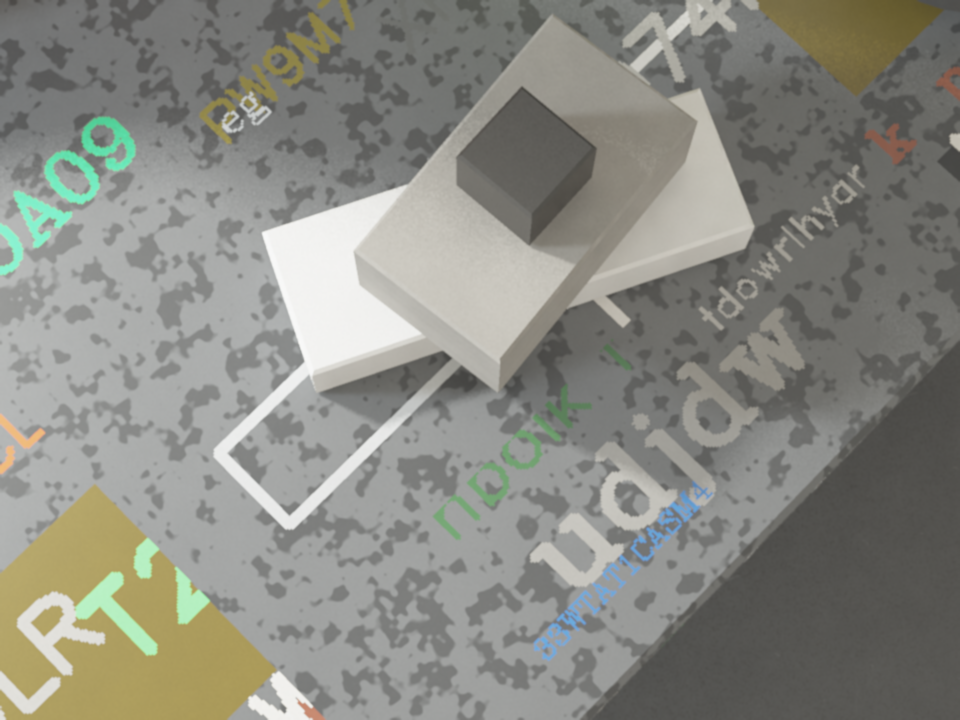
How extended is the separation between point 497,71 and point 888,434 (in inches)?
36.50

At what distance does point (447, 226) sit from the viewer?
533 millimetres

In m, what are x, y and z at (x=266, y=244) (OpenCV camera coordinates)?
(-0.056, -0.030, 0.569)

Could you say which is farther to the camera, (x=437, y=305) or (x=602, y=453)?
(x=602, y=453)

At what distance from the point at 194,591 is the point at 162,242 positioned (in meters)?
0.096

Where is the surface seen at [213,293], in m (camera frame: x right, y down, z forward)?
(-0.072, -0.018, 0.587)

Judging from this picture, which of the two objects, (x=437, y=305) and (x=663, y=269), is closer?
(x=437, y=305)

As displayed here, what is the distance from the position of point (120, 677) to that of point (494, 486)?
10.9 centimetres

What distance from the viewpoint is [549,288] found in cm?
53.0

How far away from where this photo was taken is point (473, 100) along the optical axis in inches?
23.62

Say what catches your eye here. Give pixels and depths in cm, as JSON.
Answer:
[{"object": "cube", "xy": [525, 165], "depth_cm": 51.2}]

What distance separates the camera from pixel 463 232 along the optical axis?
533 millimetres

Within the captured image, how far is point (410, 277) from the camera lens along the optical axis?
0.530m

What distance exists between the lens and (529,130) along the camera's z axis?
514 millimetres

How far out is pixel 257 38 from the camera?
1.981ft

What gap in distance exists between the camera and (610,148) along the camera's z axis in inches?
21.20

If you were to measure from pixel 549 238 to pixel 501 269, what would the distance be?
0.014m

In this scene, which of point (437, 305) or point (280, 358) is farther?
point (280, 358)
